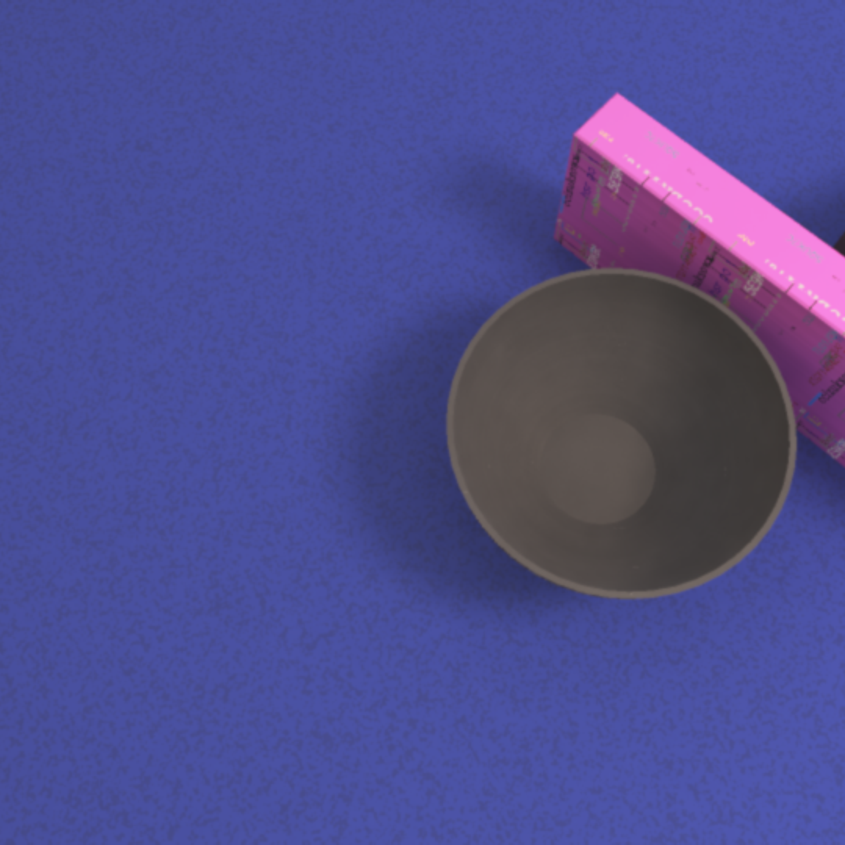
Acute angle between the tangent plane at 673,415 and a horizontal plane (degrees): 46 degrees
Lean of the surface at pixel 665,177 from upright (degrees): 90 degrees
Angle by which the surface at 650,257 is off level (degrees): 90 degrees
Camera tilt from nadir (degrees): 19 degrees
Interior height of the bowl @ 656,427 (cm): 5.1cm
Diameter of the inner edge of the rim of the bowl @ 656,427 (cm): 10.8cm
